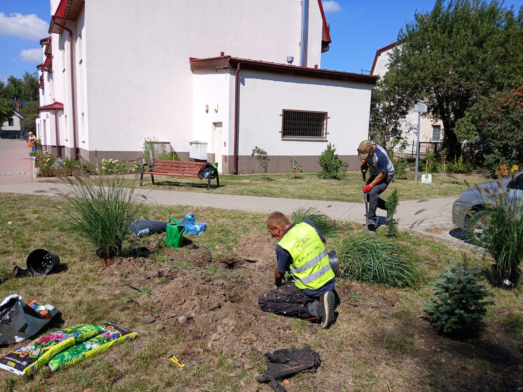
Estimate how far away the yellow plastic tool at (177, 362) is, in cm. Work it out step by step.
Edge pixels: (170, 355), (183, 367)
True span across the view ~ 15.8 cm
Apparent span = sqrt((183 - 170)**2 + (367 - 355)**2) = 18 px
Focal length ~ 390 px
Depth = focal length * true span / apparent span = 390 * 15.8 / 18 = 342.3 cm
